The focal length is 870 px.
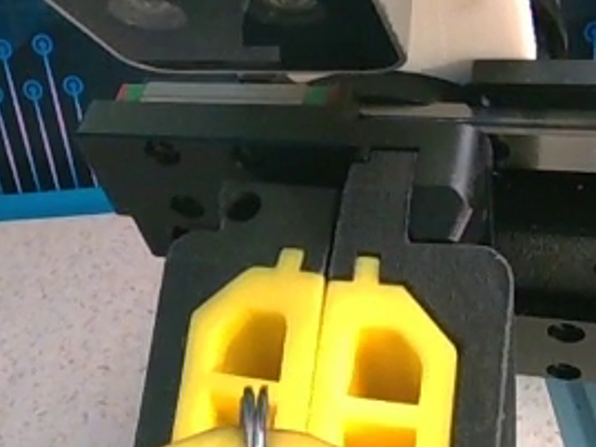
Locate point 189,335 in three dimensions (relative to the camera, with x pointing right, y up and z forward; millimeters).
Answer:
(-16, -16, 128)

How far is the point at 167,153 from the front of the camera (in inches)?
5.81

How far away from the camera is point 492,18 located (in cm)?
13.2

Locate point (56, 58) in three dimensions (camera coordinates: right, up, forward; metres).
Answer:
(-0.202, 0.138, 0.704)

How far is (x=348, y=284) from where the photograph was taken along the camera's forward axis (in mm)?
124

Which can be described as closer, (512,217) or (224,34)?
(224,34)

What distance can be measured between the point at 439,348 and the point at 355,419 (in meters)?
0.01

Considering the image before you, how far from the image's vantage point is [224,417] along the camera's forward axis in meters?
0.12

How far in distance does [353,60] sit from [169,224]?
0.06 m

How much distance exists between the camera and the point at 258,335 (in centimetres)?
12.8

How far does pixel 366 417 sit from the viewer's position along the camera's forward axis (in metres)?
0.12

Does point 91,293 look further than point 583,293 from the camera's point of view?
Yes

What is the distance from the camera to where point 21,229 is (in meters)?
0.69

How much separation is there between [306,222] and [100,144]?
4.1cm

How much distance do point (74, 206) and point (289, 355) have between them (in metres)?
0.63

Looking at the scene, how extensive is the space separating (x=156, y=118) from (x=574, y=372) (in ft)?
0.31

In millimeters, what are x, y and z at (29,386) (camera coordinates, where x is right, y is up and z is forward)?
(-159, -96, 510)

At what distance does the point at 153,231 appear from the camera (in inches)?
6.44

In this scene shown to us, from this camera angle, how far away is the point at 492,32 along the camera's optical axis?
0.14 metres

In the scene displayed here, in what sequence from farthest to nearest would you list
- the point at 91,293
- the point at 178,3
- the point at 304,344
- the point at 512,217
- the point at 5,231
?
the point at 5,231, the point at 91,293, the point at 512,217, the point at 304,344, the point at 178,3

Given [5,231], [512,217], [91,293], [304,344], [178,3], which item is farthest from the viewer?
[5,231]

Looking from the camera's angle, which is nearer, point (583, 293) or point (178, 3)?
point (178, 3)

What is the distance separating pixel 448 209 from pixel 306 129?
0.087 ft
